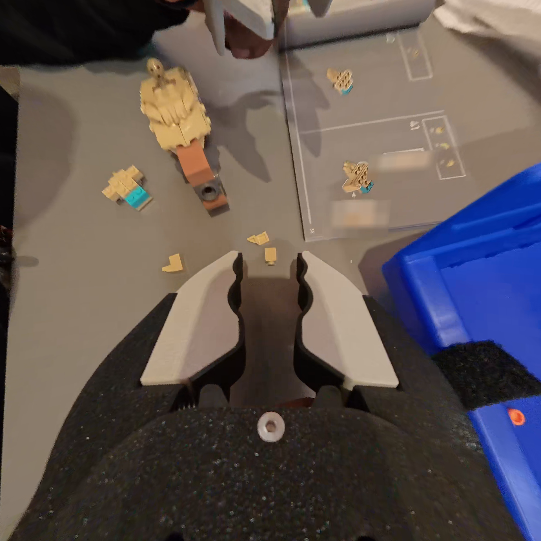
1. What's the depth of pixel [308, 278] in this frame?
10.3 cm
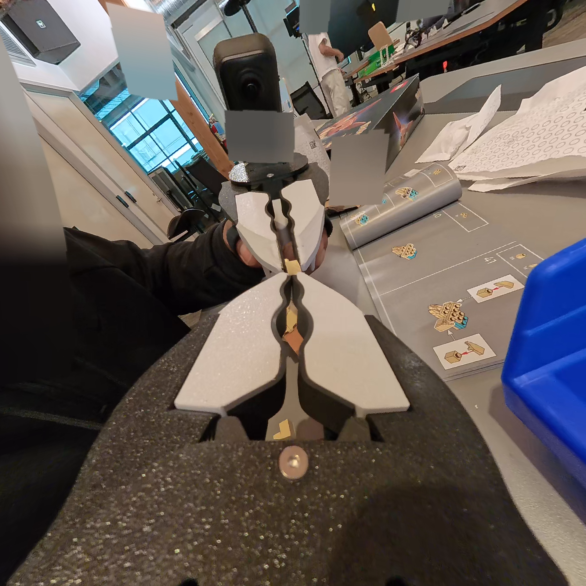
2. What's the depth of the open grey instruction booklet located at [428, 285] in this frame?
21.7 cm
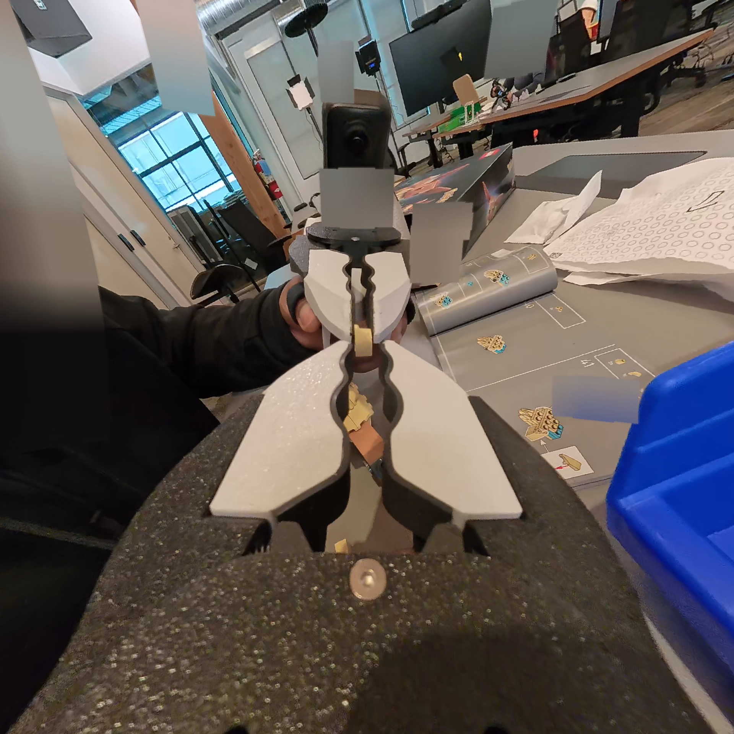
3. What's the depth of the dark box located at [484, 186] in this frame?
46.7 cm
